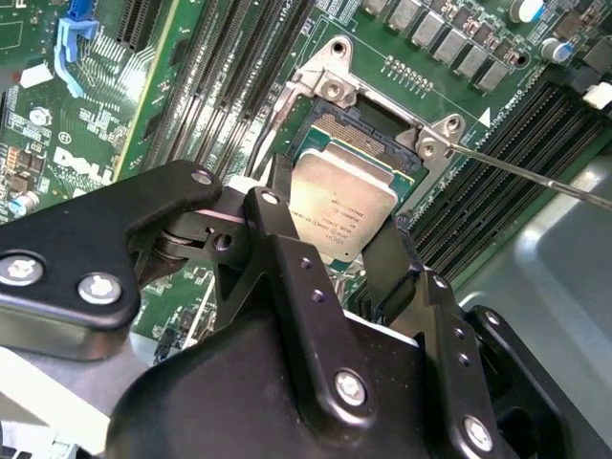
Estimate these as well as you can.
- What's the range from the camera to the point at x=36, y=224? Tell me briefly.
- Estimated at 2.5 inches.
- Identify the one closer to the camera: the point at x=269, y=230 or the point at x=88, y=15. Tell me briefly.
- Pretty sure it's the point at x=269, y=230.
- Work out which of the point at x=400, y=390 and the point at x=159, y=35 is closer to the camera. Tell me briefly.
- Looks like the point at x=400, y=390.
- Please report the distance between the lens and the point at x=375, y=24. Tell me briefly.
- Its depth is about 5.3 inches.
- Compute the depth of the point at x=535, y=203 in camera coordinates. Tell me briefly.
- About 6.9 inches from the camera.
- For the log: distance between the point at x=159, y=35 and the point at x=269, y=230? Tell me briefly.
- Roughly 3.8 inches in a straight line.
